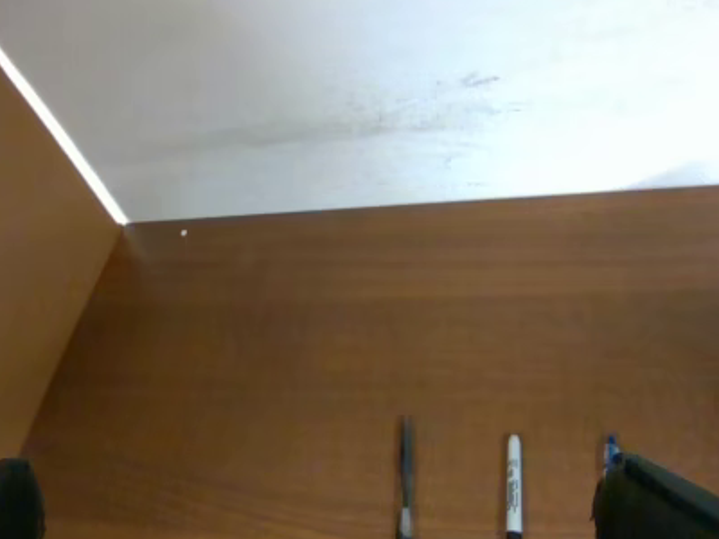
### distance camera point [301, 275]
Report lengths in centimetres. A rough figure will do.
72 centimetres.

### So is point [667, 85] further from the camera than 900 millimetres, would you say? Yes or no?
No.

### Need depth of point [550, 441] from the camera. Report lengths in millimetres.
539 millimetres.

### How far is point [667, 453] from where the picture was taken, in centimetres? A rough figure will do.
51 centimetres.

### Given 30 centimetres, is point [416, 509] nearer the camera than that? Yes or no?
No.

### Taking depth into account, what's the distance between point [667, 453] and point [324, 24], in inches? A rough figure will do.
20 inches.

